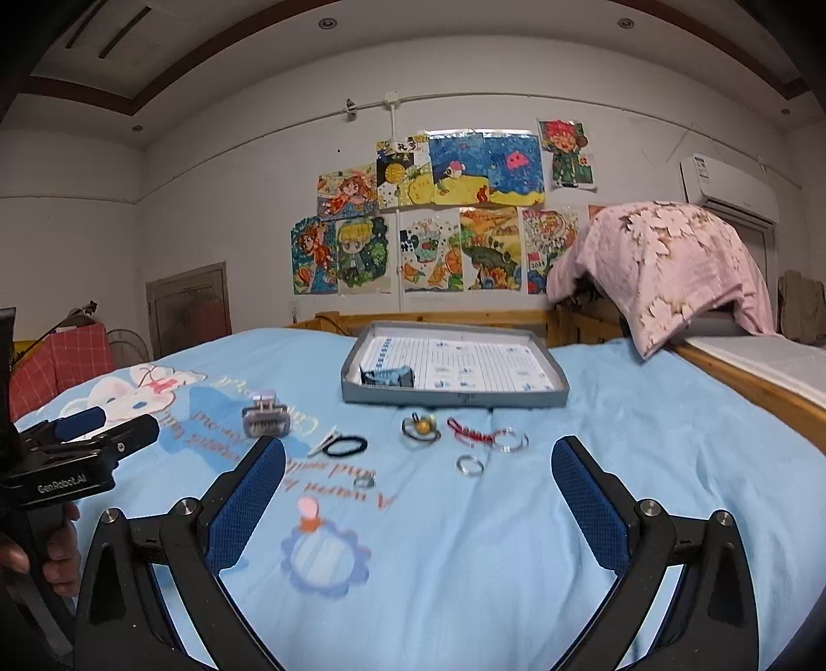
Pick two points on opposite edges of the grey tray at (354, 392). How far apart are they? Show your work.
Physical span ≈ 37.5 cm
Opposite edges: (345, 360), (562, 371)
Span in the image = √((562 − 345)² + (371 − 360)²) = 217 px
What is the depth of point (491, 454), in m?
0.333
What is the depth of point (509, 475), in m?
0.283
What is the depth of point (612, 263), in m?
0.628
